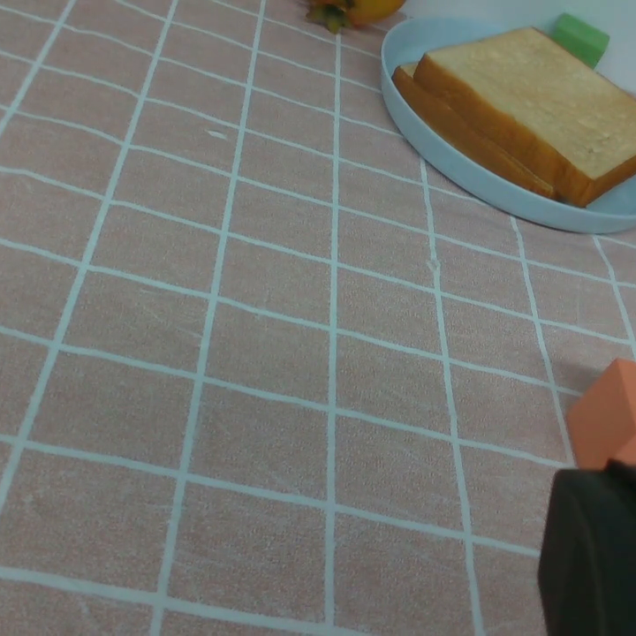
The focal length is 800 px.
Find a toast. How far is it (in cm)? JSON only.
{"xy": [526, 94], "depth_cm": 45.3}
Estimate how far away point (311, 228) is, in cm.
39.9
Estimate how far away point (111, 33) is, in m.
0.455
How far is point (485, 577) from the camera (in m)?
0.287
